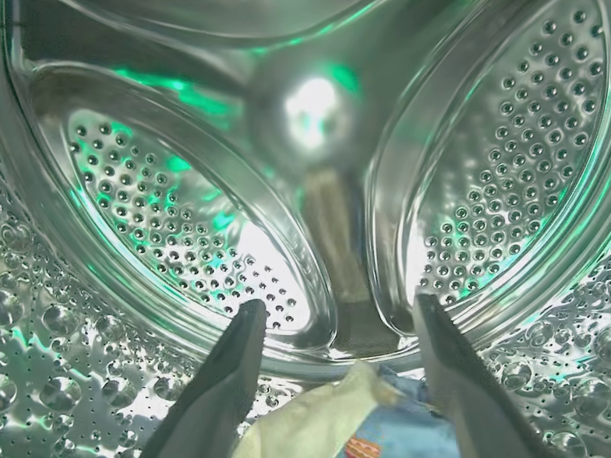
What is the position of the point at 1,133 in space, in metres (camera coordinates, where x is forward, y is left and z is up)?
(0.336, 0.253, 0.079)

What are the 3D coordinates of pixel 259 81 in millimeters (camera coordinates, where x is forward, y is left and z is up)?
(306, 34, 112)

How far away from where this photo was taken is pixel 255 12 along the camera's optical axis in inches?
11.15

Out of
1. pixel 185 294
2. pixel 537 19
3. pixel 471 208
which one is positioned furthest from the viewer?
pixel 185 294

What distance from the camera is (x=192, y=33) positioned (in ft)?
0.983

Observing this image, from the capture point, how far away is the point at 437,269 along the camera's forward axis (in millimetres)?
367

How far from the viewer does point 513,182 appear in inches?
12.87

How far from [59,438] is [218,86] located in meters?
0.284

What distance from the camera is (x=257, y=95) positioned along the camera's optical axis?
31.1 centimetres

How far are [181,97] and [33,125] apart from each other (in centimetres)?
14.4

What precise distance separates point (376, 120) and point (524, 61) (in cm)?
12.0

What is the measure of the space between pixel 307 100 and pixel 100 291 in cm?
26.7

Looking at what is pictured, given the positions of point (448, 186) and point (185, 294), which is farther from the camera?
point (185, 294)

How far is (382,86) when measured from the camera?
29.5cm

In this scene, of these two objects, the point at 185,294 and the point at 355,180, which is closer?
the point at 355,180

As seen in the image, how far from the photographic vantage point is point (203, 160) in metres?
0.347

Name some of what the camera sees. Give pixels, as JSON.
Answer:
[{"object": "cream garment", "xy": [300, 448]}]

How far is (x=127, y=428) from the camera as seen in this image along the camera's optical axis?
297 millimetres
